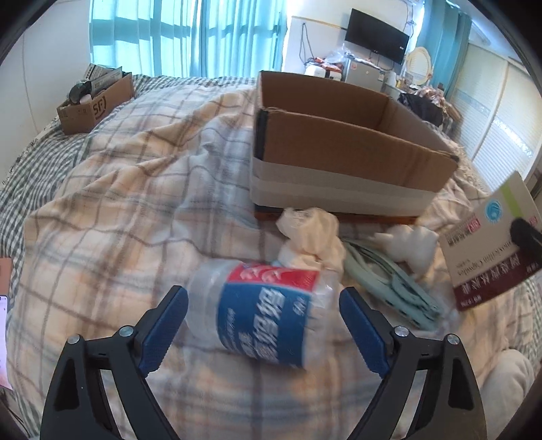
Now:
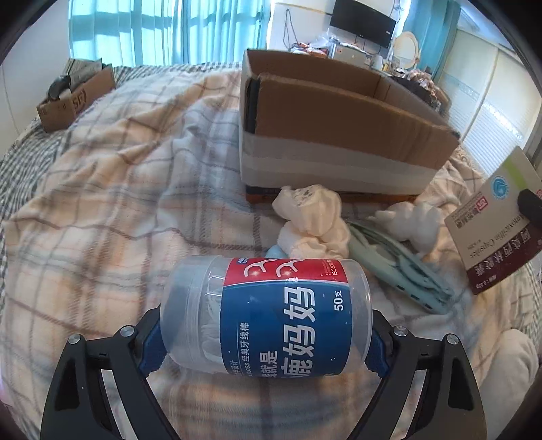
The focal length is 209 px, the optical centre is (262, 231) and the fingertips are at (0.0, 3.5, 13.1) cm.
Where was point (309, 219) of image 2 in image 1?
[306, 239]
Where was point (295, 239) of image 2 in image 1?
[292, 256]
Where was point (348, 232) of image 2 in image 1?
[345, 251]
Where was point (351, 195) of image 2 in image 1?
[353, 216]
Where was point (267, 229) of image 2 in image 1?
[271, 245]
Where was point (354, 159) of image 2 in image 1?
[353, 184]
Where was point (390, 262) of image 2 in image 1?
[383, 280]
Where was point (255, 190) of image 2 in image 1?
[262, 209]
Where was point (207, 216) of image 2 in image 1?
[218, 230]
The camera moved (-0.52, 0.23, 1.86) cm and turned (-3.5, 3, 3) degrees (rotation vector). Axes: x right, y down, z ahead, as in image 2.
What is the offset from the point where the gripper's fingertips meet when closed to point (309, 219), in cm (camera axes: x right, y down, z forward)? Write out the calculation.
Same point in image 1: (306, 239)
Lens distortion: too large to triangulate
Depth by eye: about 13.4 cm
Right of the camera = (x - centre x) * depth / focal length = (309 - 262) * 13.4 / 209 = 3.0 cm
Down from the camera = (y - centre y) * depth / focal length = (219 - 231) * 13.4 / 209 = -0.8 cm
From the fingertips = (right, down, depth) - fingertips = (3.0, -0.8, 13.4) - (0.0, 3.5, 13.1) = (3.0, -4.3, 0.3) cm
Between the fingers? no
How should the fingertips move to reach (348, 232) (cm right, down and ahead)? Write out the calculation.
Same point in image 1: (345, 251)
Lens distortion: small
With the camera's turn undone = (345, 251) rotated by (3.5, -3, -3) degrees = (333, 234)
Shift in x = 333 - 348 = -15 px
Pixels from centre = 333 - 262 = 71 px
Depth = (focal length * move right - pixels from centre * move ahead) / shift = (209 * (-0.52) - 71 * 1.86) / (-15) = (-108.68 - 132.06) / (-15) = -240.74 / (-15) = 16.0 cm
Right of the camera: about 7.0 cm
Down from the camera: about 0.0 cm
From the fingertips = (right, down, depth) - fingertips = (7.0, 0.0, 16.0) - (0.0, 3.5, 13.1) = (7.0, -3.5, 2.9) cm
Between the fingers? no
